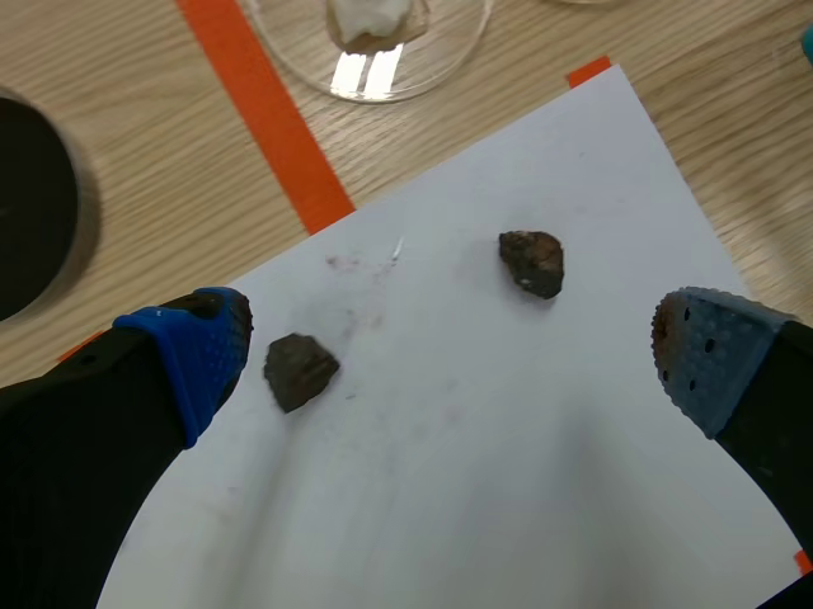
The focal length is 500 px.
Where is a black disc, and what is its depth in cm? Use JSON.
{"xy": [32, 216], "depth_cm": 17.8}
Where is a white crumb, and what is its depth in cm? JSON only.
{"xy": [370, 19], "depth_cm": 18.0}
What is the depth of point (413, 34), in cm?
19.1
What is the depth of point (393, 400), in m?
0.186
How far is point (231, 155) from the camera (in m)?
0.187
